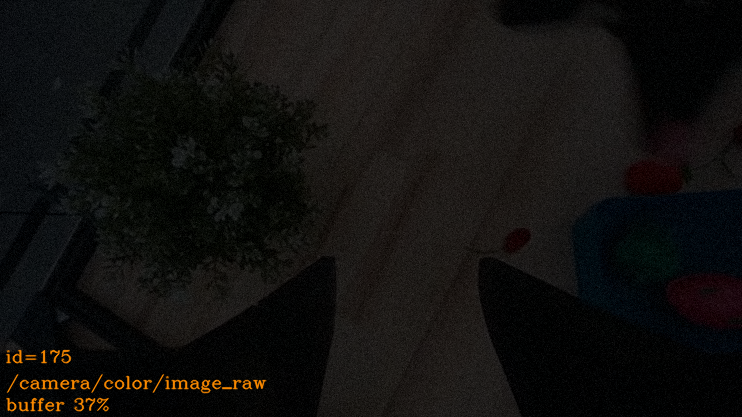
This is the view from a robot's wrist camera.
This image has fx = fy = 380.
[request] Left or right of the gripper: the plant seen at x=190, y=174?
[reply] left
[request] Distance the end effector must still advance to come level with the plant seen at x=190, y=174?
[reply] approximately 12.8 cm
